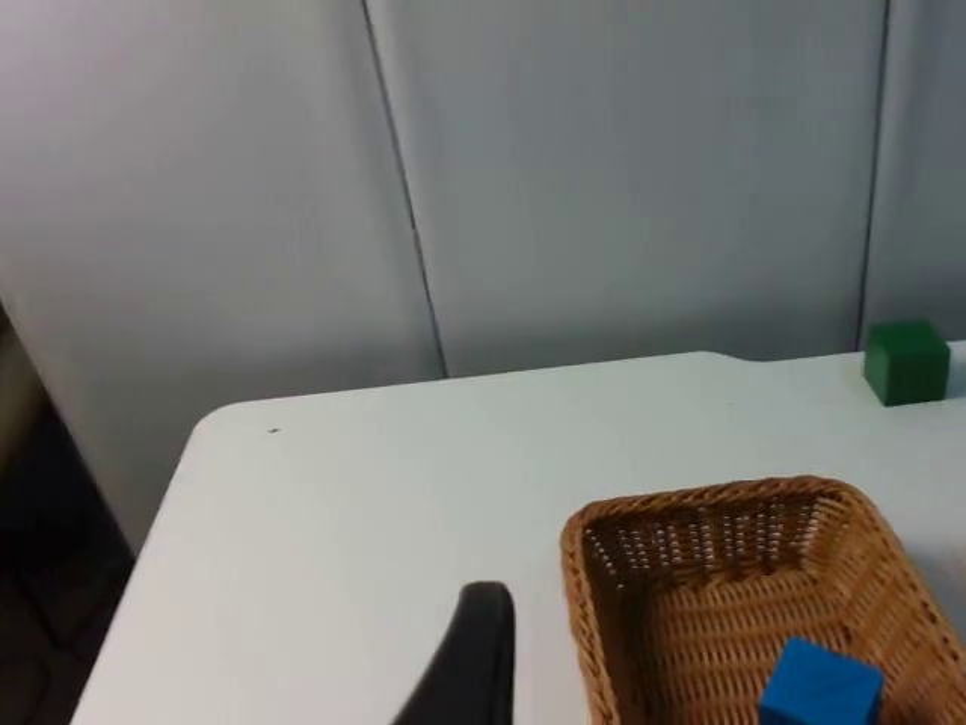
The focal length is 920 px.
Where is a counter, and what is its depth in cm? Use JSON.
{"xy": [378, 499], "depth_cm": 76.7}
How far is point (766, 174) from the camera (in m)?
0.831
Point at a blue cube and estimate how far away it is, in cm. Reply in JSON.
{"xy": [820, 687], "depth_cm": 48.5}
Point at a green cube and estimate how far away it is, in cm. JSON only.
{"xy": [909, 364], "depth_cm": 74.7}
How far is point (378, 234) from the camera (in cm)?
88.1
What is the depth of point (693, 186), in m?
0.843
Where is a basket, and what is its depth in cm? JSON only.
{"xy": [726, 603], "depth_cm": 61.0}
